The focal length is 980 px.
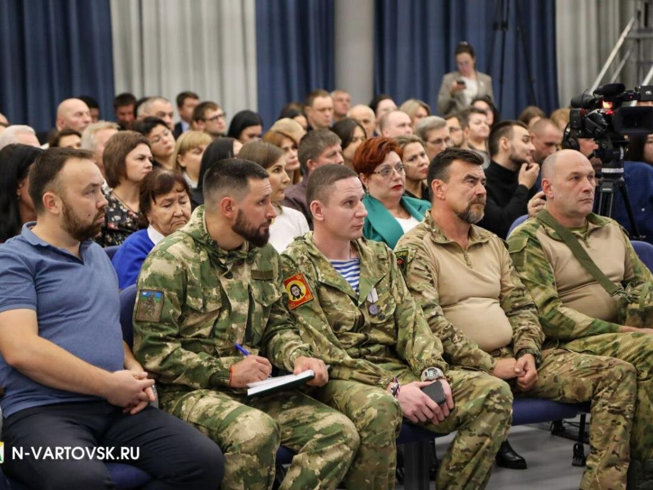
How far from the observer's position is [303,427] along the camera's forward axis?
2.80m

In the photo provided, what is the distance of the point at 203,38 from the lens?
29.9ft

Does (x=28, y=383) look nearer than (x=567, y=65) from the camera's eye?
Yes

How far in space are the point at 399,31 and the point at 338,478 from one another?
7741 mm

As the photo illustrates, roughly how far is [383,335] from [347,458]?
55cm

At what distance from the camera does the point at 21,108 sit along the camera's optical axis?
836 cm

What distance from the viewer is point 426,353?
3.11 m

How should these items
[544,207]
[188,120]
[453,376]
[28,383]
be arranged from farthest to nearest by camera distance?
[188,120] > [544,207] > [453,376] > [28,383]

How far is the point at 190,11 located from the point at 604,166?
5637mm

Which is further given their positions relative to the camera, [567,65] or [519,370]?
[567,65]

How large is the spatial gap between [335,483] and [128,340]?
2.46 ft

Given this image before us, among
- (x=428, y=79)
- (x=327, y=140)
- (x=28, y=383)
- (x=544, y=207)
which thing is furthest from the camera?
(x=428, y=79)

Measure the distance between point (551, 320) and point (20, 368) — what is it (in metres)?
1.86

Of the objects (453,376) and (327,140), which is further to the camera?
(327,140)

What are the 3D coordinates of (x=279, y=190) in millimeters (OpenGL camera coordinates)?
(-201, 237, -4250)

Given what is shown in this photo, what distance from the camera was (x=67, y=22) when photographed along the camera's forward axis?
27.7ft

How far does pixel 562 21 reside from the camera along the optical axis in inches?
419

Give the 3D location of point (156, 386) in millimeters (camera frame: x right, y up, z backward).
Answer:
(-503, -419, -2910)

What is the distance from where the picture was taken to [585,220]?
378 cm

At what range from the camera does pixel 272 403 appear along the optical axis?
2.92 metres

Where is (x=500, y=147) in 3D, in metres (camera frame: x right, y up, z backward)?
(0.94, 0.52, -5.31)

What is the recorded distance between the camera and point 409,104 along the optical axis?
7727 mm

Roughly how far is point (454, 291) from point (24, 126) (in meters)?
2.62
